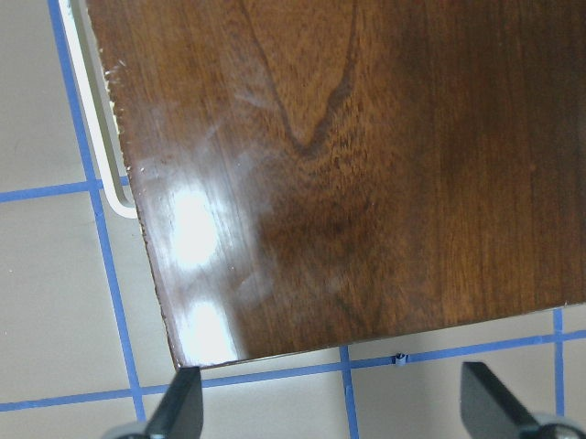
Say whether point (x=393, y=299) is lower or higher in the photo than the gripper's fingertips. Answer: In the photo, point (x=393, y=299) appears higher than the gripper's fingertips.
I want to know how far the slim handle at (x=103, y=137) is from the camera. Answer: Roughly 285 millimetres from the viewpoint.
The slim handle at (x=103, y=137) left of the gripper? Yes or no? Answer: yes
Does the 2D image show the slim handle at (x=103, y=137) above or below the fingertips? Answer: In the 2D image, the slim handle at (x=103, y=137) is above the fingertips.
